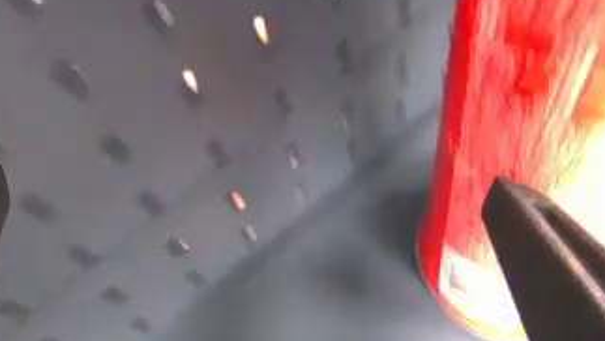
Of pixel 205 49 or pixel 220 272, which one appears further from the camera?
pixel 220 272

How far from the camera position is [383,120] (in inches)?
9.48

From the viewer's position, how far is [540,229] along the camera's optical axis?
11.5 cm

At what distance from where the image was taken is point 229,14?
0.515 feet

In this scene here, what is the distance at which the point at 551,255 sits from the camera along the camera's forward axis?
0.363 ft

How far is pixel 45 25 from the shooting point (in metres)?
0.124

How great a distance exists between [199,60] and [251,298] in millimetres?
97

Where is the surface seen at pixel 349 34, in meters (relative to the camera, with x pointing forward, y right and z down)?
(0.198, 0.013, -0.041)

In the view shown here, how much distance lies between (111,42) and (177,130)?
0.036 m

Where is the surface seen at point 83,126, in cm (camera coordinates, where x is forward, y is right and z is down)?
(14.5, -5.3, -1.1)

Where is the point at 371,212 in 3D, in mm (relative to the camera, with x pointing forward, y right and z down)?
(238, 25, 16)

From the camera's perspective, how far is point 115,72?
14.3cm

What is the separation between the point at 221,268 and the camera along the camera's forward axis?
223 mm

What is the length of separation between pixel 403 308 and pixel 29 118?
139 millimetres

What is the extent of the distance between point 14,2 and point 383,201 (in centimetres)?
15.8

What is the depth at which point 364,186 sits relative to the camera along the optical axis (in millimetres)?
246

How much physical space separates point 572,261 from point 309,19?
0.102 meters

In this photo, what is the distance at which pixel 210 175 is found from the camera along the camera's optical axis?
0.188 m

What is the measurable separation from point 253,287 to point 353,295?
3.5cm
